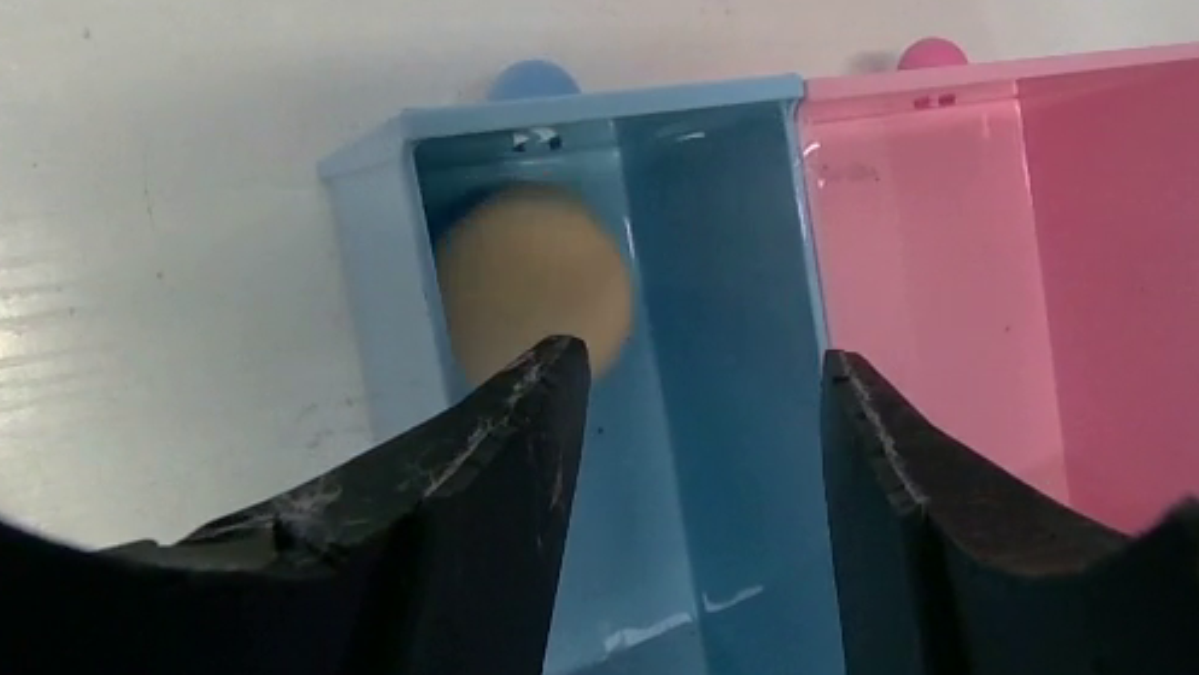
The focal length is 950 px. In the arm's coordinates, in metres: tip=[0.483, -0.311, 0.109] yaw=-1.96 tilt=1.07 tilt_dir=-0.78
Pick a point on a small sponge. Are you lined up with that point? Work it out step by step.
Small sponge: at (529, 266)
Going straight down, the gripper lands at: (498, 352)
Offset right in the image ≈ -0.006 m (as if seen from straight overhead; perspective puts the point's pixel right of the landing spot)
Offset up in the image ≈ 0.018 m
Image right, in the arm's axes = (cos(yaw), sin(yaw)) = (cos(-1.96), sin(-1.96)) = (-0.379, -0.925)
Image up, in the arm's axes = (-sin(yaw), cos(yaw)) = (0.925, -0.379)
Move = offset right × image right + offset up × image up = -0.006 × (-0.379, -0.925) + 0.018 × (0.925, -0.379) = (0.019, -0.001) m
Target = tip + move = (0.483, -0.311) + (0.019, -0.001) = (0.502, -0.312) m
Length of the move = √(0.019² + (-0.001)²) = 0.019 m
Lined up (within 0.02 m)? 0.019 < 0.02, so yes
